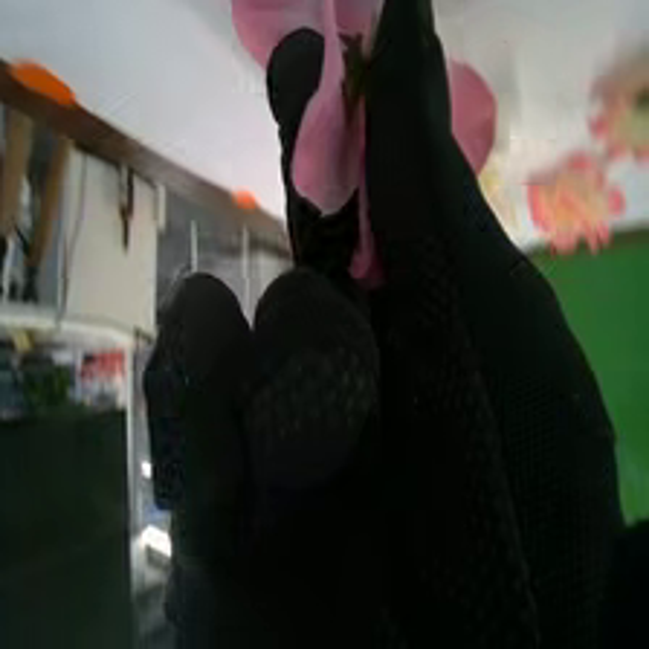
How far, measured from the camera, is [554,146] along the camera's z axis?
0.533 ft

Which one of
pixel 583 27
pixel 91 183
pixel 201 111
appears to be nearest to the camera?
pixel 583 27

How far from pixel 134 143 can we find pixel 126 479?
2.443 ft

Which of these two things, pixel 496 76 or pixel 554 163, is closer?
pixel 496 76

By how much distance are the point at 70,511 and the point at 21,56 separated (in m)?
0.742

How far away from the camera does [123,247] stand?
1791 mm

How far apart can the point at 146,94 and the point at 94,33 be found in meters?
0.023

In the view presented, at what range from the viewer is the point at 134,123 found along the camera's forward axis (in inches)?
5.78

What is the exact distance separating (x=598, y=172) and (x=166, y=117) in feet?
0.723

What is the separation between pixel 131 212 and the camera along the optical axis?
182.0 cm

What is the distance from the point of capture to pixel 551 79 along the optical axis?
0.129 m

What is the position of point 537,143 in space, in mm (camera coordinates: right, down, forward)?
(105, -50, 162)

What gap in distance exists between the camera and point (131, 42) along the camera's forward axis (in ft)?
0.372

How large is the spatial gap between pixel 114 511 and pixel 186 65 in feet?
2.627

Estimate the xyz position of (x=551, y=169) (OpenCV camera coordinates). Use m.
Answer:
(0.124, -0.048, 0.179)

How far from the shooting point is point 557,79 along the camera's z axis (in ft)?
0.422

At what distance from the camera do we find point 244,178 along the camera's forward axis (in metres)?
0.186

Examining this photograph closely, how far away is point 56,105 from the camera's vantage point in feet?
0.457

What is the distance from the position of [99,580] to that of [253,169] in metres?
0.786

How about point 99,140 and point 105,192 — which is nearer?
point 99,140

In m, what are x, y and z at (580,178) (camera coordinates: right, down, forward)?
(0.138, -0.044, 0.178)

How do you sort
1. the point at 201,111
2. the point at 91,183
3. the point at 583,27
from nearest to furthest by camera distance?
the point at 583,27 → the point at 201,111 → the point at 91,183

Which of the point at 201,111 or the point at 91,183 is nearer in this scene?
the point at 201,111
